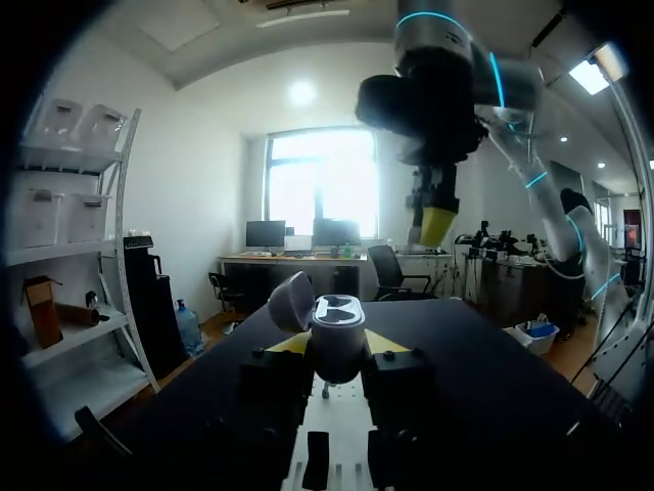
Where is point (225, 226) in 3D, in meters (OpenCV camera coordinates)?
(-1.388, -0.296, 2.415)

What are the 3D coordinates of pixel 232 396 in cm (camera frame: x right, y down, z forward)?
(-15.6, 21.9, 24.0)

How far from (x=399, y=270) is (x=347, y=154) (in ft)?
5.49

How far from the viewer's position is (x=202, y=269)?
6.621ft

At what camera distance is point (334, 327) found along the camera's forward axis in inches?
3.69

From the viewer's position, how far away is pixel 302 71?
1.44m

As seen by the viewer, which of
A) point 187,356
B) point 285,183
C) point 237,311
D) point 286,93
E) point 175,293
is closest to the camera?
point 187,356

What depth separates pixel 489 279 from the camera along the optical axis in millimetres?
1661

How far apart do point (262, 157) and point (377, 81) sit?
307.0 cm

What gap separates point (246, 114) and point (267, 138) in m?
0.67

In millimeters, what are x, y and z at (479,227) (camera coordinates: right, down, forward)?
(1774, -282, 2239)

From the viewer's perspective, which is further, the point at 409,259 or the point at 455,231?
the point at 455,231

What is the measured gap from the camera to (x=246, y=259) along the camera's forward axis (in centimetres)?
220.6

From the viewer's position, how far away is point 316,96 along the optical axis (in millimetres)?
1871

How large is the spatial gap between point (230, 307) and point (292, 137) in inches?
95.57

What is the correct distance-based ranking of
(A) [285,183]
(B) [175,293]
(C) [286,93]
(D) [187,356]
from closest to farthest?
(D) [187,356], (B) [175,293], (C) [286,93], (A) [285,183]

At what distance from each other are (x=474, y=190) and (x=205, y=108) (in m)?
3.37

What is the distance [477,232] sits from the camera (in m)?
1.82

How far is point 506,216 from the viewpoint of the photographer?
1.94 meters

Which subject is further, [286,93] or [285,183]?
[285,183]

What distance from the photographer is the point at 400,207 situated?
2.56 meters

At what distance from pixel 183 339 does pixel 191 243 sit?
978 mm

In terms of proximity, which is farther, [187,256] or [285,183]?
[285,183]
